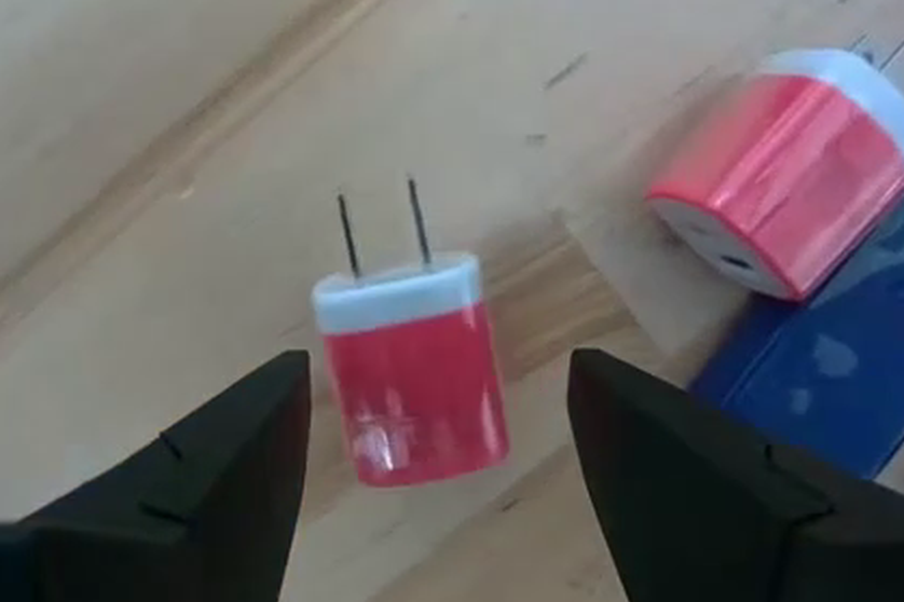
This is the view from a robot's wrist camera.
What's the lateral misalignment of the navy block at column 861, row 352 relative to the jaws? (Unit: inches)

3.0in right

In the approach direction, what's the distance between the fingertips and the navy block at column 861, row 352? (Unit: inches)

0.5in

